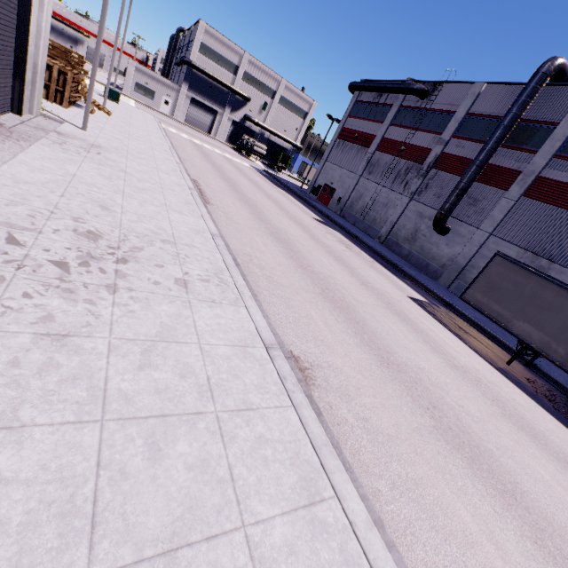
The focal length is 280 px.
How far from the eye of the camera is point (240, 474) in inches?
123

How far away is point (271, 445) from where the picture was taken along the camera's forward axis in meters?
3.60

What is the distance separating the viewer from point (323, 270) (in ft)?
40.3

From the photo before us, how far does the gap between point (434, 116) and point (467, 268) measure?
1517 cm

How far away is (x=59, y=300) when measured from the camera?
4043mm

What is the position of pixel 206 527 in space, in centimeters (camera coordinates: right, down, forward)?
(-71, 222, 258)

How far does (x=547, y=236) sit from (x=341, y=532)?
75.0ft

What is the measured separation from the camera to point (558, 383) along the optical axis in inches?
520

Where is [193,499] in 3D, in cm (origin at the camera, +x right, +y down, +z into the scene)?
(-87, 206, 272)

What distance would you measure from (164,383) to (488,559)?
5047 millimetres

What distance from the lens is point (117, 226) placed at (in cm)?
667

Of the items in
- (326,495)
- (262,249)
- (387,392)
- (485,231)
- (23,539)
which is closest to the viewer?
(23,539)

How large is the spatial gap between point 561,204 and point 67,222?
2526 cm

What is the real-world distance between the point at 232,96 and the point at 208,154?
31971 millimetres

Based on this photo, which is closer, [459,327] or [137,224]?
[137,224]

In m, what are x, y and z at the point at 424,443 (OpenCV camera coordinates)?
(2.69, 3.05, 5.43)

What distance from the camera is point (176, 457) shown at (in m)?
2.97

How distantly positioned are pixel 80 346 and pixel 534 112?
28.9m

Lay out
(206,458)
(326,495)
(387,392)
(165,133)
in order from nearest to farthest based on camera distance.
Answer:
(206,458) < (326,495) < (387,392) < (165,133)

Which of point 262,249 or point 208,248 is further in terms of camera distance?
point 262,249

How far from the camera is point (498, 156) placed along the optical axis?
69.9ft

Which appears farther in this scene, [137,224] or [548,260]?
[548,260]

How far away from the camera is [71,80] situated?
589 inches
